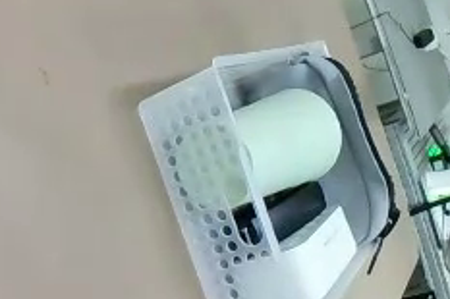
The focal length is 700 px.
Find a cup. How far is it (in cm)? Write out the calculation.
Position in the image: (286, 134)
Endpoints: (275, 94), (304, 182)
Apparent span = √((304 − 275)² + (182 − 94)²) = 93 px
Actual span ≈ 7.6 cm
Distance from the camera = focal length × actual span ÷ apparent span = 700 × 7.6 ÷ 93 = 57.2 cm
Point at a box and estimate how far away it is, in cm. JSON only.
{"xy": [327, 255], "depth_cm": 57.1}
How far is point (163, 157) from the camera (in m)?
0.512
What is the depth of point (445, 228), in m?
2.093
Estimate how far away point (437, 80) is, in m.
2.402
